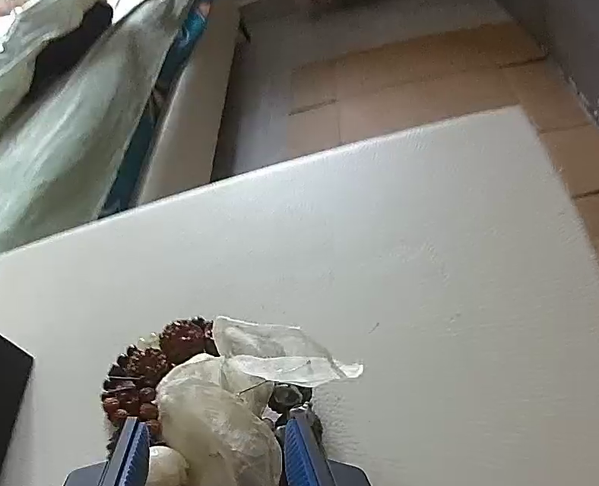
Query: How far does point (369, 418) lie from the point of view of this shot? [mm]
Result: 173 mm
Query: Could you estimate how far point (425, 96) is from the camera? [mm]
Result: 1028 mm
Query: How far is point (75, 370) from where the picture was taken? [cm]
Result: 24.4 cm
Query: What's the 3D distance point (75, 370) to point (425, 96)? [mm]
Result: 986 mm
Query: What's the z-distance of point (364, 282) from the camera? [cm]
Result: 21.6 cm
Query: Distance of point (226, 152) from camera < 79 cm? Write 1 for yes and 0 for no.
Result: 0
